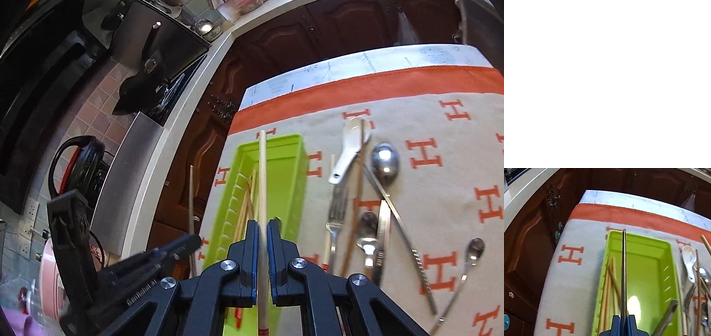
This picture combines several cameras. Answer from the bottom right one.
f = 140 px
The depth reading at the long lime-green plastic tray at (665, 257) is 10.0 in.
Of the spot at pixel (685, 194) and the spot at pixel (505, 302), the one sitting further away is the spot at pixel (685, 194).
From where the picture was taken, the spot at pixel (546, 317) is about 7.6 in away.
